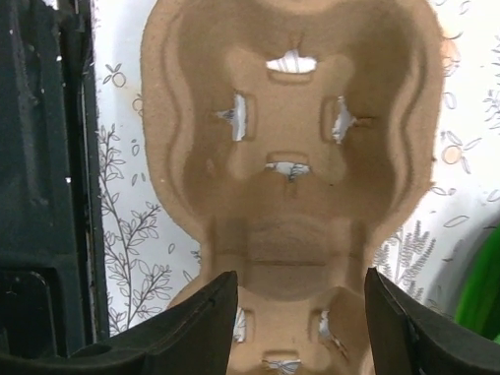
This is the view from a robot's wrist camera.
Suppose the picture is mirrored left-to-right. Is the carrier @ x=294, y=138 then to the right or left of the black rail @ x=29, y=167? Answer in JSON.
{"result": "left"}
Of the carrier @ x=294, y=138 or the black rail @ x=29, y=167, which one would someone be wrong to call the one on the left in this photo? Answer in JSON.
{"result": "the carrier"}
